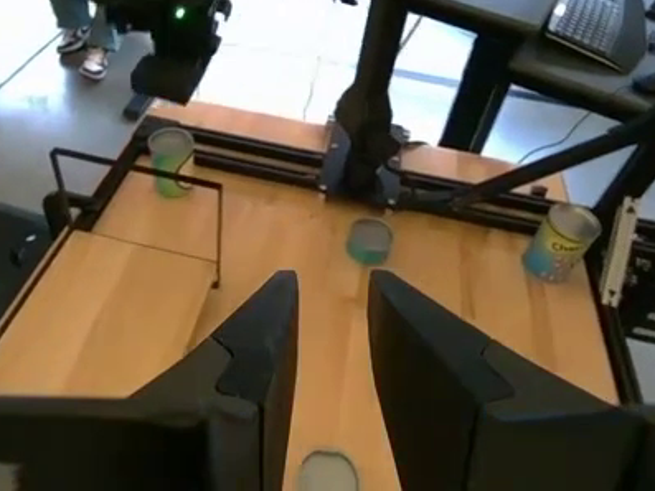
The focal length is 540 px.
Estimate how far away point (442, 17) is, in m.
1.09
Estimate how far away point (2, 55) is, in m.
2.69
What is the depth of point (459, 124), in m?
1.25
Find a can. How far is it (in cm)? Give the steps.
Pixel: (570, 228)
Edges: (536, 275), (584, 208)
Size in pixels = √((584 - 536)² + (275 - 208)²) = 82 px
Physical size ≈ 11.3 cm
Distance = focal length × physical size / size in pixels = 540 × 11.3 / 82 = 74.4 cm
